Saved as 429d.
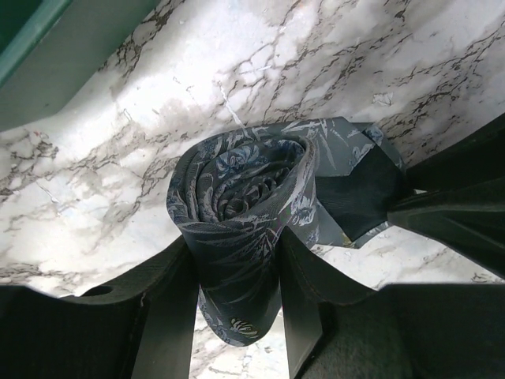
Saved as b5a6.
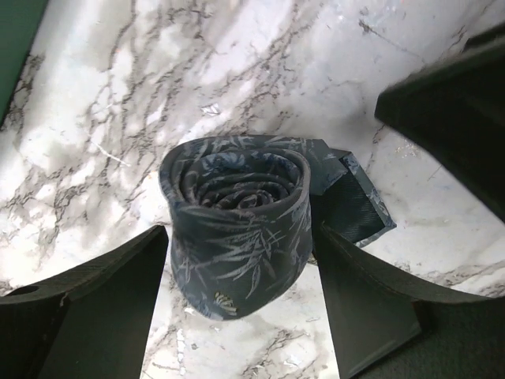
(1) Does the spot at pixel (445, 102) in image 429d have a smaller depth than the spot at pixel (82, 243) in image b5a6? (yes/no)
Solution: Yes
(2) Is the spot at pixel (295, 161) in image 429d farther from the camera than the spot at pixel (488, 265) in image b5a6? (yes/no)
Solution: No
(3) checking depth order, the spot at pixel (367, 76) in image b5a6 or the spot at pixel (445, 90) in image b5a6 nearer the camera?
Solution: The spot at pixel (445, 90) in image b5a6
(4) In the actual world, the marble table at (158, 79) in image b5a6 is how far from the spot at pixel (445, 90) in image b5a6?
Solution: Approx. 6.2 in
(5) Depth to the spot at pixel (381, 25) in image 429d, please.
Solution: Approx. 6.4 in
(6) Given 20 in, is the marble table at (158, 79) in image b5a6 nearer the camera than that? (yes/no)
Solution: Yes
